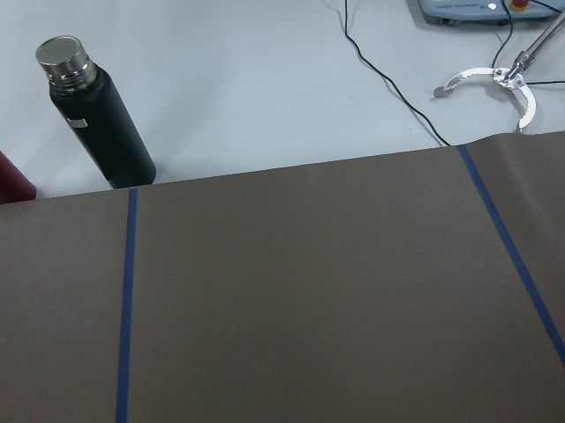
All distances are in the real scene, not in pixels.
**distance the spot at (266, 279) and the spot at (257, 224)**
About 3 inches.

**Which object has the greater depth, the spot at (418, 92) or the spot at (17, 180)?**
The spot at (418, 92).

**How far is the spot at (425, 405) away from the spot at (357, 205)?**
About 8 inches.

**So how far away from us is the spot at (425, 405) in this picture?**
About 14 inches.

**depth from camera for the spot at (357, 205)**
About 18 inches.

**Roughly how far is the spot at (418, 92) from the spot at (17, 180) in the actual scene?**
About 25 inches.

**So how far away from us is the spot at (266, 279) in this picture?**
About 17 inches.

